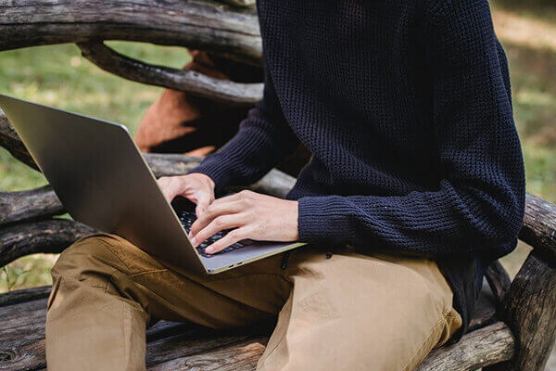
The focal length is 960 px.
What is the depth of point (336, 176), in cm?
129.4
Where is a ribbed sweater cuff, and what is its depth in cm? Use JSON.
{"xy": [318, 220], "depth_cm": 121.1}
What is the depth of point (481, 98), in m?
1.168
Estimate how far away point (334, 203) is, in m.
1.224
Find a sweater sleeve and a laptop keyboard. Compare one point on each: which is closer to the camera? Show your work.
Sweater sleeve: at (252, 145), depth ≈ 146.8 cm
Laptop keyboard: at (214, 237), depth ≈ 123.7 cm
Comparison: 123.7 < 146.8
Closer: laptop keyboard
